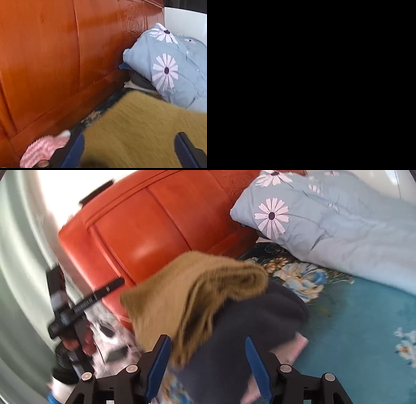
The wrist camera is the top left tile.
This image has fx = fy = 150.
the headboard at (27,42) z-depth = 0.32 m.
camera proximity point (13,42) vs point (171,68) = Point (13,42).
point (143,100) depth (from camera) = 0.27 m.
Distance (point (167,117), the headboard at (27,42)) = 0.35 m.
point (10,136) z-depth = 0.32 m.
point (197,167) depth value = 0.06 m.
